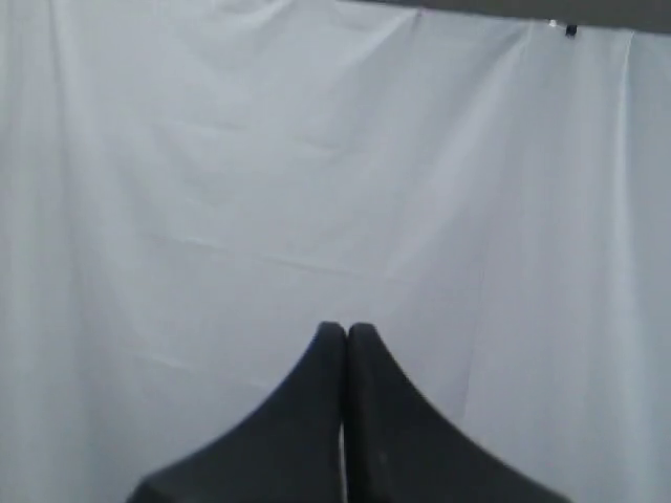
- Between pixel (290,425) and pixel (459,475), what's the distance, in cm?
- 2.4 cm
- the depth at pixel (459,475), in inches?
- 2.4 in
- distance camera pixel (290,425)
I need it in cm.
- 7.3 cm
